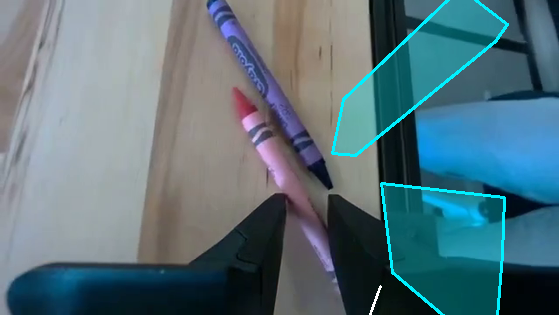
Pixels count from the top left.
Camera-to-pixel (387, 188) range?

roughly 12.0 centimetres

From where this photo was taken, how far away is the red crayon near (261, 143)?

roughly 10.8 centimetres

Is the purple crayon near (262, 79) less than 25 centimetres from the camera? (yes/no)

yes

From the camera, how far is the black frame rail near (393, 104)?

roughly 13.0 centimetres

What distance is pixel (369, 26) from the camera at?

roughly 13.8 centimetres

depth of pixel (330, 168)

roughly 11.7 centimetres

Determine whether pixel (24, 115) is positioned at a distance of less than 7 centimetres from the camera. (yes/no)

no

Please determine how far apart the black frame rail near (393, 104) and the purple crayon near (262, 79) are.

roughly 6.2 centimetres

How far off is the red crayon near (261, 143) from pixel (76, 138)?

roughly 6.3 centimetres

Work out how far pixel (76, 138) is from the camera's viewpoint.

roughly 9.5 centimetres

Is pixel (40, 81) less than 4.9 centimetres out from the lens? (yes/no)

no

